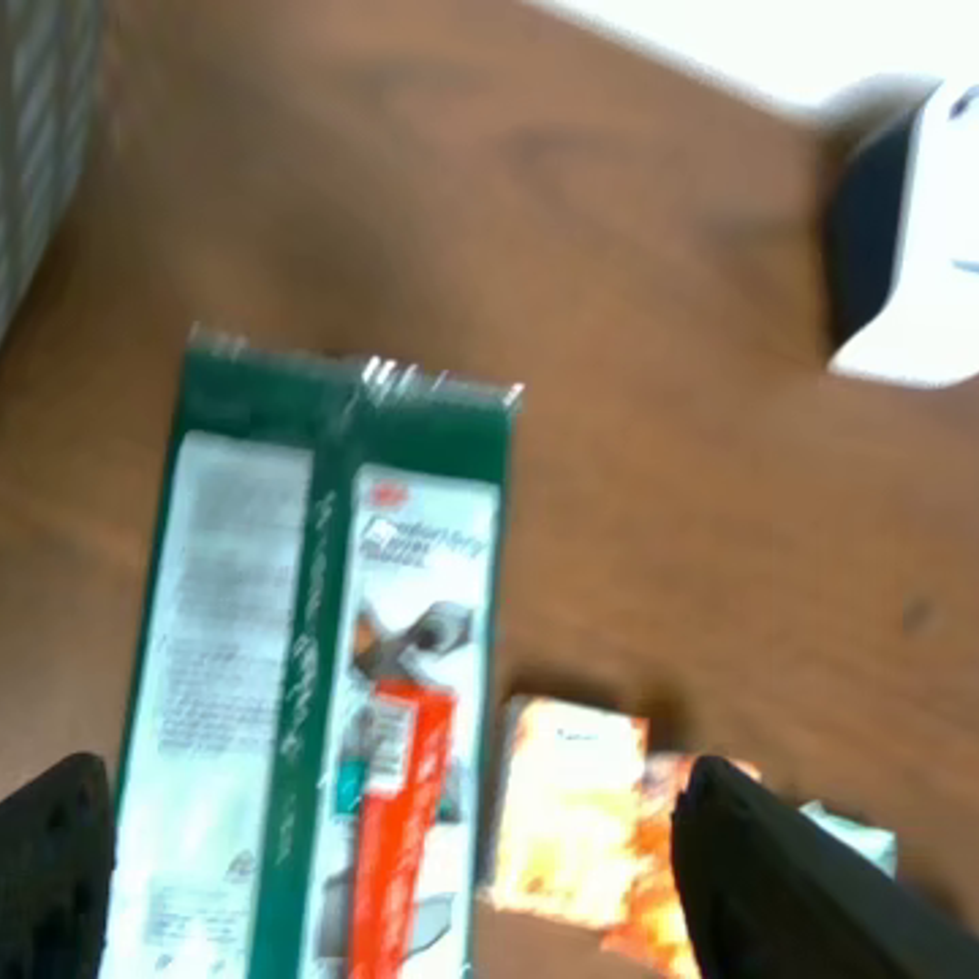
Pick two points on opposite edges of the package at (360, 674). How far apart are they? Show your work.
True size ≈ 13.2 cm
Opposite edges: (140, 656), (484, 685)
Size in pixels = √((484 - 140)² + (685 - 656)²) = 345 px
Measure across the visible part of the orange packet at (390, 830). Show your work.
True size ≈ 2.5 cm
Opposite edges: (359, 827), (426, 834)
Size in pixels = √((426 - 359)² + (834 - 827)²) = 67 px
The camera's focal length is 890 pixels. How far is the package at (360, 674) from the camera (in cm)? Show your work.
Depth = focal length · true size / size in pixels = 890 · 13.2 / 345 = 34.1 cm
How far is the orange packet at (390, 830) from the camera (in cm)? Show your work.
Depth = focal length · true size / size in pixels = 890 · 2.5 / 67 = 33.2 cm
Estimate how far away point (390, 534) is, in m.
0.354
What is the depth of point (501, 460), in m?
0.381
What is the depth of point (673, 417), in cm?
41.9
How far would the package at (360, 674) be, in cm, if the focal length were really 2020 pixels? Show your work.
Depth = focal length · true size / size in pixels = 2020 · 13.2 / 345 = 77.3 cm
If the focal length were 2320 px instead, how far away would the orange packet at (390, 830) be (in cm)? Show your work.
Depth = focal length · true size / size in pixels = 2320 · 2.5 / 67 = 86.6 cm
